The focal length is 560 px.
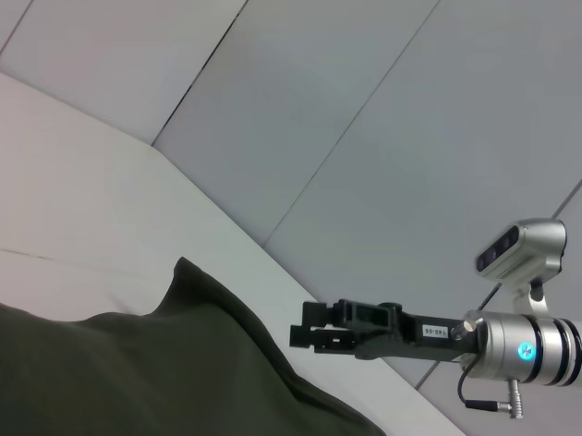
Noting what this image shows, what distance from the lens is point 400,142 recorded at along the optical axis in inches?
37.93

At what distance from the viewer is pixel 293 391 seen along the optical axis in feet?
1.768

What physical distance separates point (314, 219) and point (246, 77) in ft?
1.106

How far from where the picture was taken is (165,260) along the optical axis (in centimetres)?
65.9

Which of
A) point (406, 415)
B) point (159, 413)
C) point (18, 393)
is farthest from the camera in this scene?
point (406, 415)

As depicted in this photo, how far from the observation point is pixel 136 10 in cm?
101.4

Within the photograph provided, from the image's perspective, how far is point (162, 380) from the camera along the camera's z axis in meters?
0.416

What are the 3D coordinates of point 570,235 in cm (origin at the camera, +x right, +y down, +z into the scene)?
(40.1, 2.5, 82.2)

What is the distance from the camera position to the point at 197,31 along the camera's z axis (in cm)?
112.4

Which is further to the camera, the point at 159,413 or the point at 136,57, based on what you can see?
the point at 136,57

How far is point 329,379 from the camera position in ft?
2.163

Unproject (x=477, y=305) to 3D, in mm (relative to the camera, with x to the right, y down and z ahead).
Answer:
(280, 132, 856)

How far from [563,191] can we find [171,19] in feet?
2.452

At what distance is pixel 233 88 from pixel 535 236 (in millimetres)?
785

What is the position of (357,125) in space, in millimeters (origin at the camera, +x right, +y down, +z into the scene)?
(119, -166, 1006)

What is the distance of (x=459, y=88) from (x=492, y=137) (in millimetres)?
102

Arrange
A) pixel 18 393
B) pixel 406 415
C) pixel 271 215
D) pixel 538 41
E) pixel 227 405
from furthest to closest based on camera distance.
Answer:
1. pixel 271 215
2. pixel 538 41
3. pixel 406 415
4. pixel 227 405
5. pixel 18 393

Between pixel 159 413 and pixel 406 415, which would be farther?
pixel 406 415

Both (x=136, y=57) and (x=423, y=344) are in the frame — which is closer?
(x=423, y=344)

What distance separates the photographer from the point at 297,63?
3.551 ft

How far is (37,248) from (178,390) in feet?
0.575

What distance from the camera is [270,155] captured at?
3.544ft

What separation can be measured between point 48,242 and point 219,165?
64.8 centimetres
